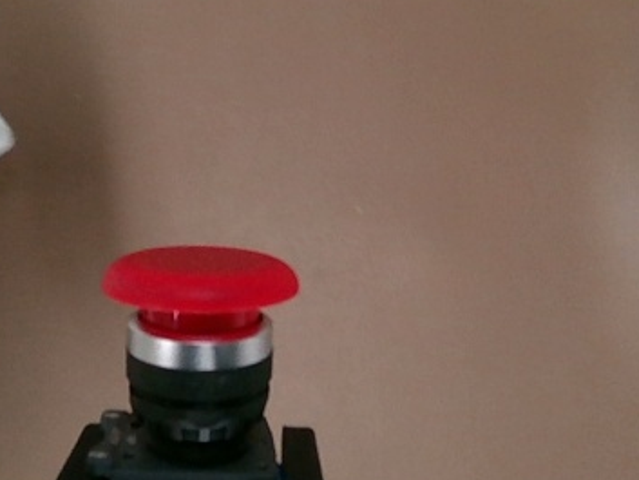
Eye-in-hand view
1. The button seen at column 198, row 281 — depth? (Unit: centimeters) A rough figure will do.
I'd estimate 13 centimeters.
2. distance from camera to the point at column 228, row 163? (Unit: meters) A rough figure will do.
The camera is 0.38 meters from the point at column 228, row 163.
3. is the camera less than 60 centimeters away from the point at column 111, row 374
Yes
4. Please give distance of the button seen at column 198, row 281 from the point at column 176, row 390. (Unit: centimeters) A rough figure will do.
2 centimeters or so.
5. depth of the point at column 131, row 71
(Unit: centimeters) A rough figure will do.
It's about 36 centimeters away.
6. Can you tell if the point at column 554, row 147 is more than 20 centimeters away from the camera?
Yes
